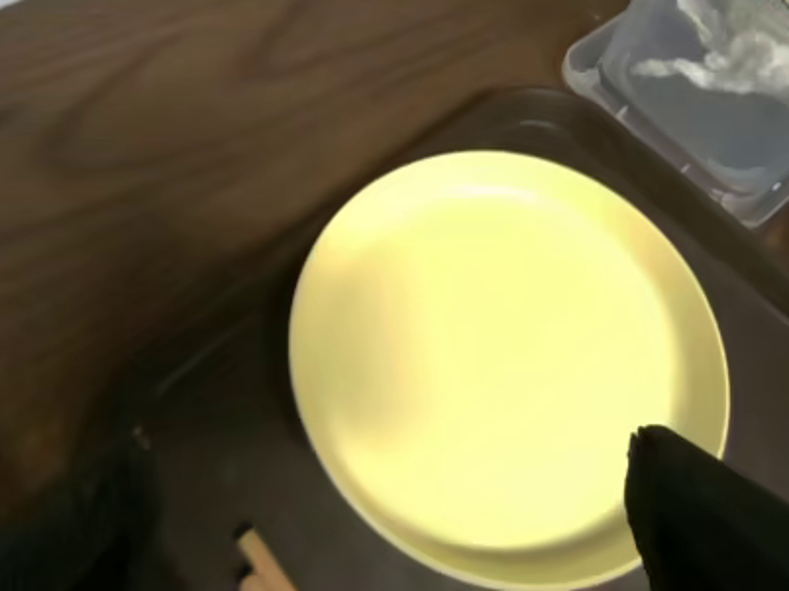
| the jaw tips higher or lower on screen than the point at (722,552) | higher |
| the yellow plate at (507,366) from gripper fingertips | 192 millimetres |
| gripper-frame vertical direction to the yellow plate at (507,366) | down |
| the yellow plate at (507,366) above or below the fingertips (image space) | above |
